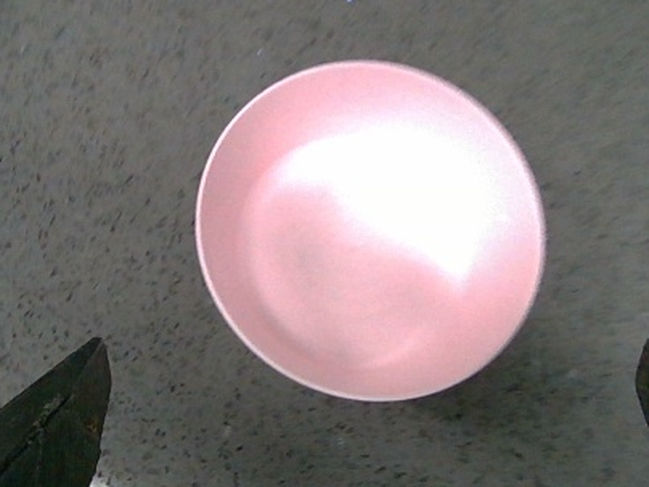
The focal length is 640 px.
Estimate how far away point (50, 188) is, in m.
0.255
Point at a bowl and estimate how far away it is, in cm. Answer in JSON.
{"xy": [370, 216], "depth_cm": 26.4}
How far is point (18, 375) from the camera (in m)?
0.234
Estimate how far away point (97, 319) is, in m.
0.243
